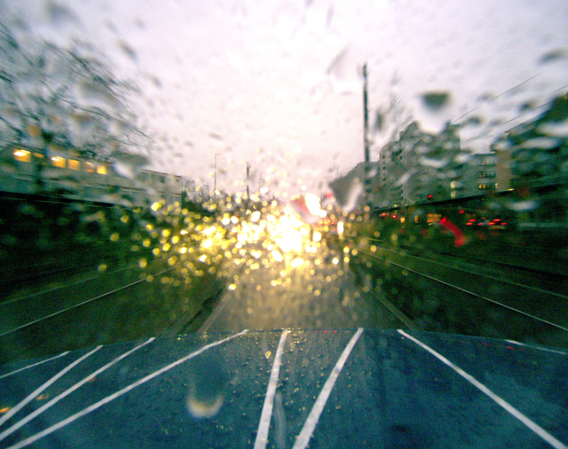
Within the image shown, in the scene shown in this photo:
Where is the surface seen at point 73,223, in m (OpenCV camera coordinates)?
(-10.90, -0.09, 11.63)

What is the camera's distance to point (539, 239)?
12.4 m

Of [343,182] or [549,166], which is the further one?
[549,166]

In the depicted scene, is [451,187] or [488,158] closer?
[488,158]

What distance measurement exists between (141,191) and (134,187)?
0.92 meters

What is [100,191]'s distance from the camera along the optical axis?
1019 inches

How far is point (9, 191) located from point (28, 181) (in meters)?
1.72

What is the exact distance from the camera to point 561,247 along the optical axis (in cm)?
900

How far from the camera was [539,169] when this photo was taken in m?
32.5

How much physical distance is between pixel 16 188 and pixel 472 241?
35.6 meters

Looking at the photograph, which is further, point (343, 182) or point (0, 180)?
point (0, 180)

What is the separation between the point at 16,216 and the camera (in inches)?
362

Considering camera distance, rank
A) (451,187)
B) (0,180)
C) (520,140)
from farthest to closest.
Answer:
(451,187) > (520,140) > (0,180)

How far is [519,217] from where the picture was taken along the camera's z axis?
120 ft

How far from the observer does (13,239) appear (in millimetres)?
9111

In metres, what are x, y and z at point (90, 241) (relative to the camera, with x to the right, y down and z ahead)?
(-10.83, 0.96, 12.60)

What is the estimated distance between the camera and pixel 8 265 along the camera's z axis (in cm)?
765

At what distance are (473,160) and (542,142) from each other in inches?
1625

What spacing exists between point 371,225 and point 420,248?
3907 mm

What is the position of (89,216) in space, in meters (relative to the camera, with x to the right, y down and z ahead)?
(-10.92, -0.43, 12.59)

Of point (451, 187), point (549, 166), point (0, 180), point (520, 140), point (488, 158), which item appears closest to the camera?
point (0, 180)

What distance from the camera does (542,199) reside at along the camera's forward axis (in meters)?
31.4

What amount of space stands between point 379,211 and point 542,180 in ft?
115
